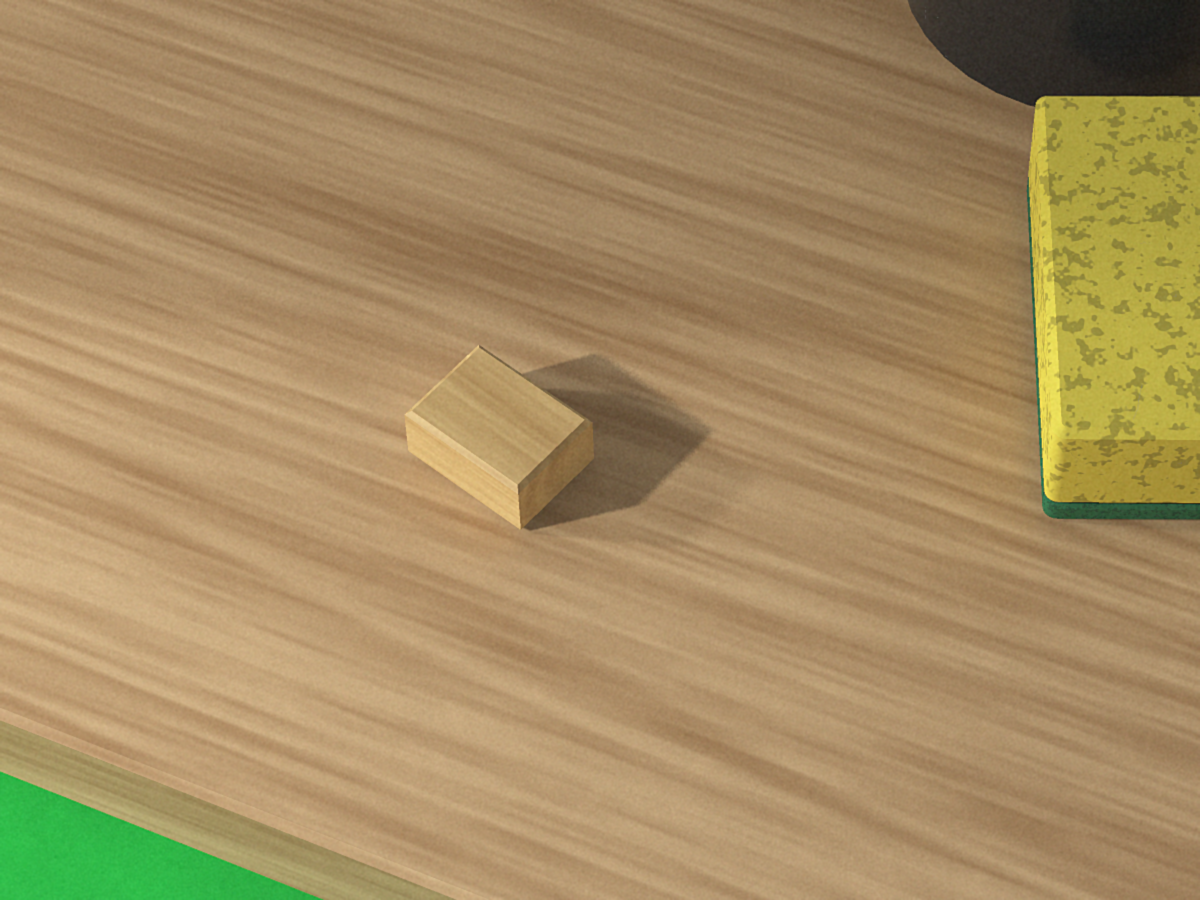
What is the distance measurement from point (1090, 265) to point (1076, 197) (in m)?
0.020

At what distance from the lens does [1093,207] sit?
93.8 centimetres

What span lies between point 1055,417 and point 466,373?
139 millimetres

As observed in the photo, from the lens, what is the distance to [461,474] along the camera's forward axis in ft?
3.058

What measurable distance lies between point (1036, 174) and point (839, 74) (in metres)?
0.076

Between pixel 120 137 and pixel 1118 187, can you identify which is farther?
pixel 120 137

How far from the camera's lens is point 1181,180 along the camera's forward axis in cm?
94.2

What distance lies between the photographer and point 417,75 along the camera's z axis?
1012 millimetres

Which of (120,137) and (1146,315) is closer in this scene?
(1146,315)

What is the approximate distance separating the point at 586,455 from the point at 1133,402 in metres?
0.129

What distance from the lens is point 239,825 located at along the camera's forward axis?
0.896 metres

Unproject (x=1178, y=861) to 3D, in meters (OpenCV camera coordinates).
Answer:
(0.128, 0.091, 0.877)

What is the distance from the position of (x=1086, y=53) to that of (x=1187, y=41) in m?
0.025

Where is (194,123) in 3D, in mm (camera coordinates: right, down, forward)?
(-103, -83, 1005)

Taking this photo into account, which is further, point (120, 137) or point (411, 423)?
point (120, 137)

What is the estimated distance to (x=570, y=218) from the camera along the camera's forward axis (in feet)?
3.230

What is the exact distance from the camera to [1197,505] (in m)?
0.924

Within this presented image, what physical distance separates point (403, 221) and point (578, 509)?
97 mm

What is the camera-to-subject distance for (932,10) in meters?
1.005

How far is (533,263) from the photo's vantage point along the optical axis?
38.45 inches

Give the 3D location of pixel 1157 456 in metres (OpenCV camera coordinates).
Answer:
(0.127, 0.001, 0.907)
